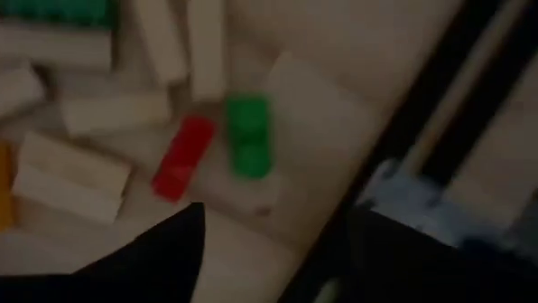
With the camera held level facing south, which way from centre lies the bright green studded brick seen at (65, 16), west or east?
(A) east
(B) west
(A) east
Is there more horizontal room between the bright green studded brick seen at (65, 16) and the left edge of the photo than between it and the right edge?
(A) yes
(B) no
(B) no
